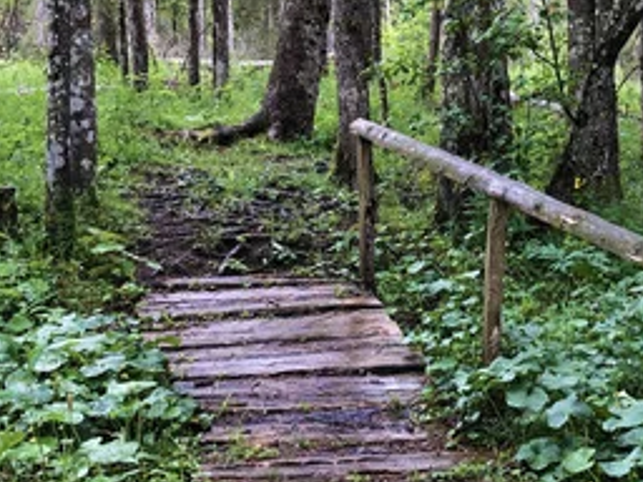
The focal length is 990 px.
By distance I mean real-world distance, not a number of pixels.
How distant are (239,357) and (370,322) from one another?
100 centimetres

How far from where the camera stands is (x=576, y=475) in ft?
15.0

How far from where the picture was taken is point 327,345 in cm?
638

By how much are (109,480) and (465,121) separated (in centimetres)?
538

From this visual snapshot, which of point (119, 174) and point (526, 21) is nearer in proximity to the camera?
point (526, 21)

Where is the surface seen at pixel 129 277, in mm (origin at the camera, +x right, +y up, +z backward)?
(-1485, -286, -7965)

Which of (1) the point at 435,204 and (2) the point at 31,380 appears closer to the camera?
(2) the point at 31,380

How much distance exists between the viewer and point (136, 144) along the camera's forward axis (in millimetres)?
13154

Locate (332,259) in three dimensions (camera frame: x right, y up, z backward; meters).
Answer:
(0.11, -0.16, -8.55)

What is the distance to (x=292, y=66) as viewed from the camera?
1445cm

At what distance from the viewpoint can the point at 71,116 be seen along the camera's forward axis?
8.42 meters

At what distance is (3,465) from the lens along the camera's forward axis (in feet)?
14.9

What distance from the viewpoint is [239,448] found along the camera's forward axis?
16.3ft

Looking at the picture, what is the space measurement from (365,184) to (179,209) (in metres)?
3.15

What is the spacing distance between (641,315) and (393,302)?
2.19m

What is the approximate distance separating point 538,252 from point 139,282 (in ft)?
10.2

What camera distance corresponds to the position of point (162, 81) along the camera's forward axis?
71.0 ft

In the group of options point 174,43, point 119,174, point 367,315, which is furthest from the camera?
point 174,43

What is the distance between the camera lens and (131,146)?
12865 mm

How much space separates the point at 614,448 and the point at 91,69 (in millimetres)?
5786

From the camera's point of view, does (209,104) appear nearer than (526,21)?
No

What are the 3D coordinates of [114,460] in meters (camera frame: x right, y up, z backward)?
(-0.90, -0.97, -4.49)

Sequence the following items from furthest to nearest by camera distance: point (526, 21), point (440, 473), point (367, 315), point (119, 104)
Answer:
point (119, 104) > point (526, 21) > point (367, 315) > point (440, 473)
